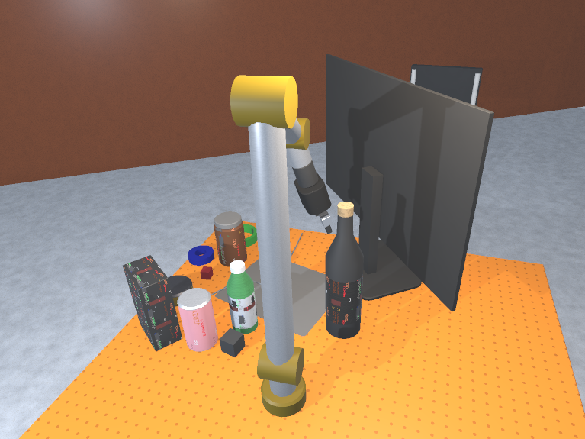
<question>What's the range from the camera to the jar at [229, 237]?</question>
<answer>42.4 in</answer>
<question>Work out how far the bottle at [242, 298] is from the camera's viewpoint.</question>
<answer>34.1 in</answer>
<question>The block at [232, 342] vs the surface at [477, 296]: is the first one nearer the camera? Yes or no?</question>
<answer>yes</answer>
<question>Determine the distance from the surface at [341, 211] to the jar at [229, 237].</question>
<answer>15.9 in</answer>
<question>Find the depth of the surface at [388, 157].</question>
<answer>35.3 in</answer>
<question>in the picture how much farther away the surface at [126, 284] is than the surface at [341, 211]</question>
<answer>56.6 in</answer>
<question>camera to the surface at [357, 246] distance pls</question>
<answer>31.7 in</answer>
